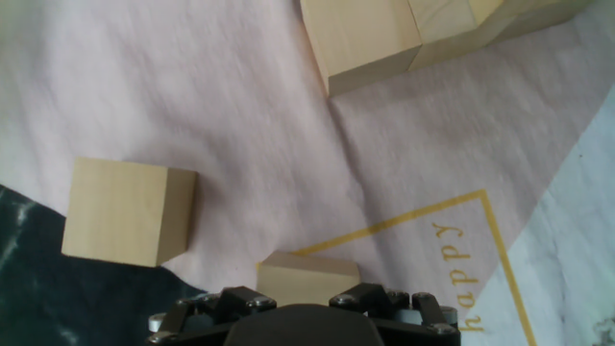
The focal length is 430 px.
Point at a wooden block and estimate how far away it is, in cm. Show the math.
Pixel: (131, 197)
Edge pixels: (122, 263), (135, 164)
Span in pixels = √((135 − 122)² + (263 − 164)²) = 100 px
Actual span ≈ 5.9 cm
Distance = focal length × actual span / span in pixels = 430 × 5.9 / 100 = 25.4 cm
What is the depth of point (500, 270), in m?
0.305
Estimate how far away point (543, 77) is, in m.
0.309
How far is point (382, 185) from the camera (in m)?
0.312
